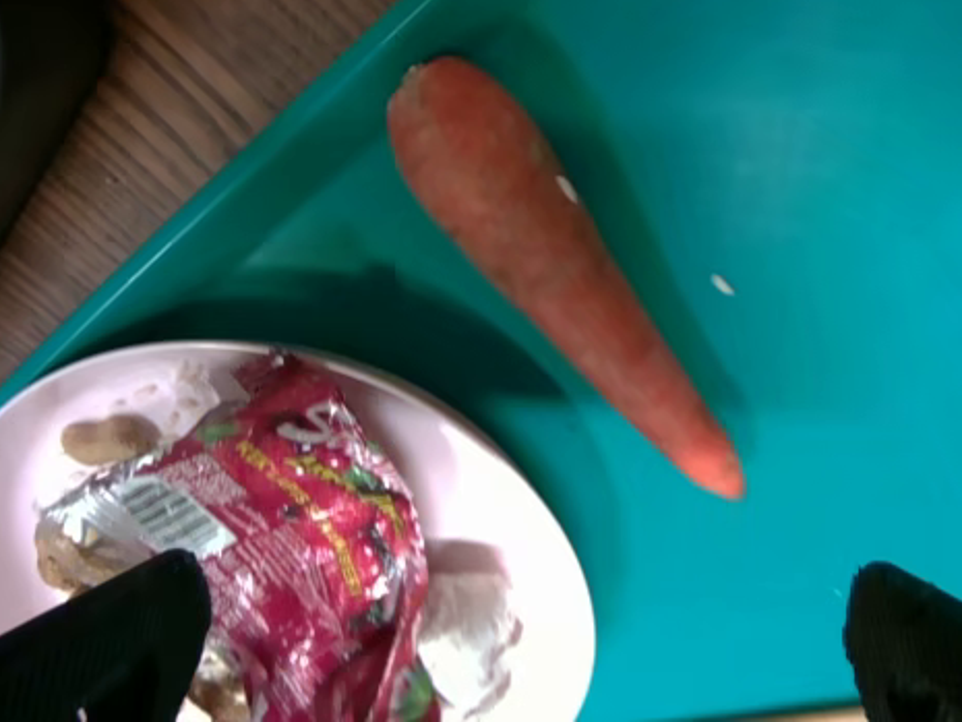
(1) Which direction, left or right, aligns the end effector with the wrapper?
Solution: Left
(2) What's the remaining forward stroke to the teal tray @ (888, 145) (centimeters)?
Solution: 8.5 cm
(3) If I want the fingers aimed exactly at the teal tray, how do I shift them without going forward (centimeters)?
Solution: 8.2 cm right; 4.7 cm up
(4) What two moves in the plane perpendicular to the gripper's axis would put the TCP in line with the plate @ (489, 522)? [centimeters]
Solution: 1.0 cm left; 5.0 cm down
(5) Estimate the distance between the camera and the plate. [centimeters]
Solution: 18.3 cm
